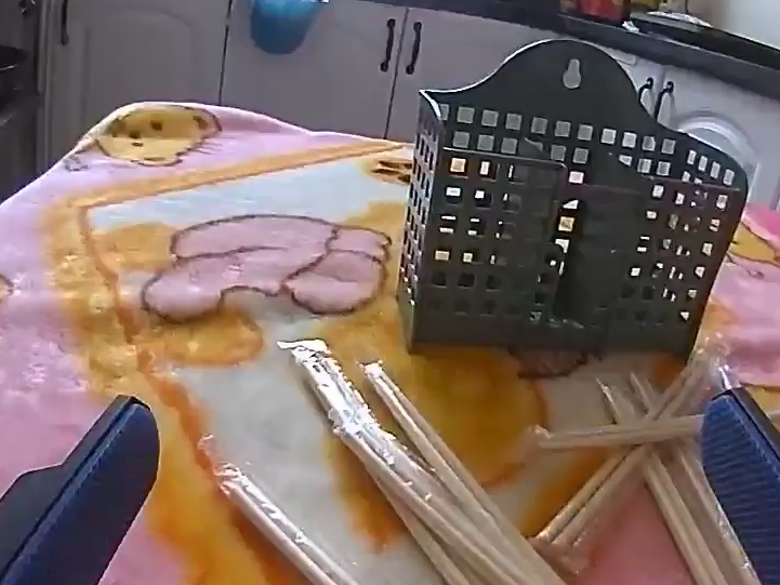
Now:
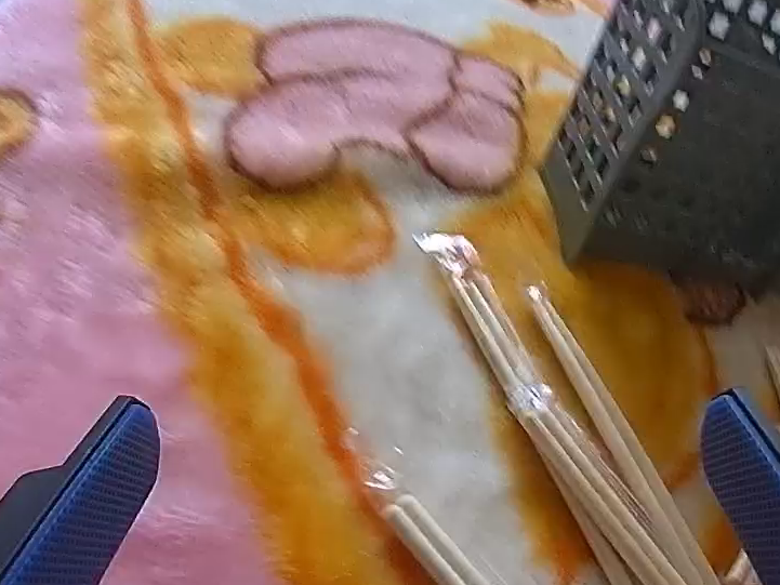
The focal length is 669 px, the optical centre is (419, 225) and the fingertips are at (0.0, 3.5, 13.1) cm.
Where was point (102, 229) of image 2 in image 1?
[54, 348]
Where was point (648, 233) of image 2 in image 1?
[470, 315]
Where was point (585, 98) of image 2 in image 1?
[406, 228]
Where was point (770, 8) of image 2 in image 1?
[551, 120]
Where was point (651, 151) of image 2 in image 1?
[443, 249]
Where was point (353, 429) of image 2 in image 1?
[216, 451]
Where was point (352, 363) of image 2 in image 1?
[222, 416]
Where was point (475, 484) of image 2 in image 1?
[308, 483]
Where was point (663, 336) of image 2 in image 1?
[493, 389]
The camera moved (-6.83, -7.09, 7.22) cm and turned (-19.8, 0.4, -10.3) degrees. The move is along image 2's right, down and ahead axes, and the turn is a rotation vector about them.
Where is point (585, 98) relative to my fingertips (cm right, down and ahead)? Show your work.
Match in image 1: (406, 228)
Lens distortion: small
With the camera's turn undone = (406, 228) rotated by (19.8, -0.4, 10.3) degrees = (422, -14)
Disparity in x = 422 - 585 = -163 px
Pixels from centre = 422 - 419 = 3 px
Depth = (focal length × move right - pixels from centre × move ahead) / disparity = (669 × (-6.83) - 3 × 7.22) / (-163) = (-4569.27 - 21.66) / (-163) = -4590.93 / (-163) = 28.2 cm
Right of the camera ≈ 7.3 cm
Down from the camera ≈ -5.5 cm
Offset = (right, down, depth) - fingertips = (7.3, -5.5, 28.2) - (0.0, 3.5, 13.1) = (7.3, -9.0, 15.1) cm
If I closed now, would that point be between the fingertips? no
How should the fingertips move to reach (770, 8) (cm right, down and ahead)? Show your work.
Match in image 1: (551, 120)
Lens distortion: too large to triangulate
Estimated depth ≈ 26.7 cm
Right of the camera ≈ 16.3 cm
Down from the camera ≈ -10.1 cm
Offset = (right, down, depth) - fingertips = (16.3, -10.1, 26.7) - (0.0, 3.5, 13.1) = (16.3, -13.6, 13.6) cm
If I closed now, would that point be between the fingertips? no
